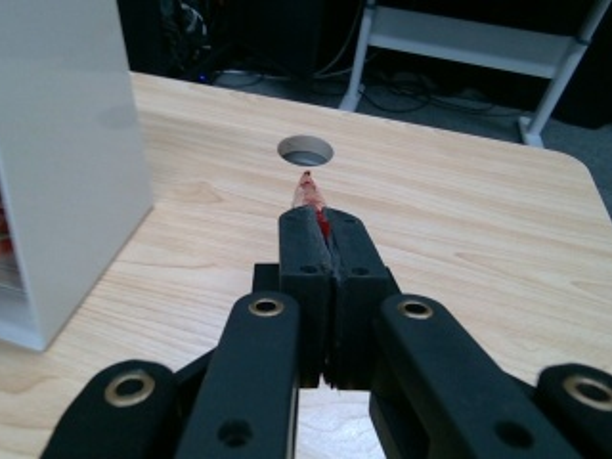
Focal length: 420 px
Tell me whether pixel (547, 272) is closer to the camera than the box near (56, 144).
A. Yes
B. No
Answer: B
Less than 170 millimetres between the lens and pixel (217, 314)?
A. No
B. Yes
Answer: A
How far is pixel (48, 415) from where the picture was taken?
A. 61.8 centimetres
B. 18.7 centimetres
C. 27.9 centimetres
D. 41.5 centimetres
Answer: B
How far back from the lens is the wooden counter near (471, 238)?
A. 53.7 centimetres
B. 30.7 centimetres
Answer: B
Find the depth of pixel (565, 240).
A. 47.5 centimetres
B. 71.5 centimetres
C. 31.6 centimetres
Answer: C
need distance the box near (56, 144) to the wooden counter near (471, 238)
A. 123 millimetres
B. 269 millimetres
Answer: B
